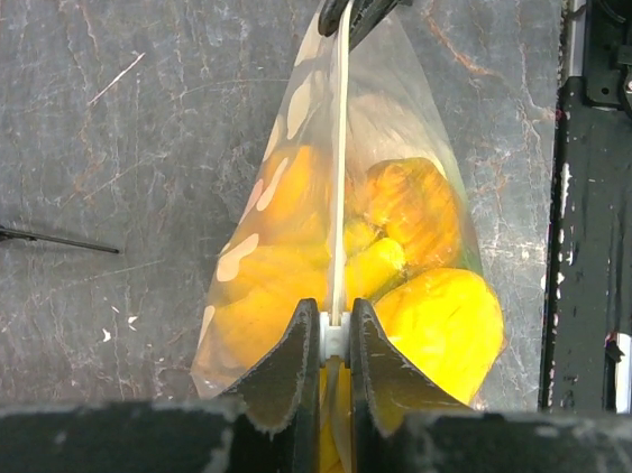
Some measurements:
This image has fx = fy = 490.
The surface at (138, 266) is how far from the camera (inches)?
16.4

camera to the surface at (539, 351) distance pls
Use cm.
36.2

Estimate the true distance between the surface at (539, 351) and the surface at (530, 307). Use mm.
34

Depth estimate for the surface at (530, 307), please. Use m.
0.369

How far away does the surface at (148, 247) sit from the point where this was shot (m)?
0.419

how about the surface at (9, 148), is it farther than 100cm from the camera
Nope.

